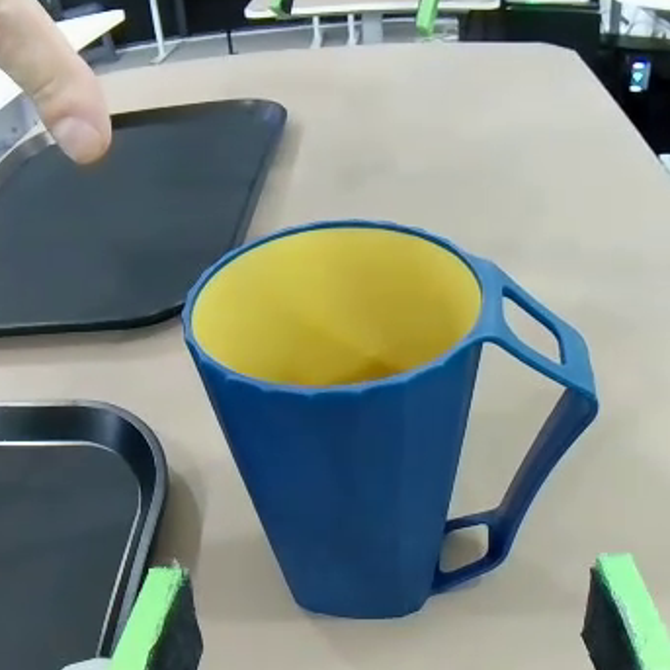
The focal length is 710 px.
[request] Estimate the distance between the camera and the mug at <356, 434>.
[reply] 0.161 meters
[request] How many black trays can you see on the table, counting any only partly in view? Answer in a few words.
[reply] Two black trays
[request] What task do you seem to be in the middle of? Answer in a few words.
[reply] Probably reaching to grasp a mug
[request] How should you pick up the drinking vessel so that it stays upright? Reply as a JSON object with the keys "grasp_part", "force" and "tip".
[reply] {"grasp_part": "handle", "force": "gentle but firm", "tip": "Close on the handle, lift straight up and keep the opening facing upward."}
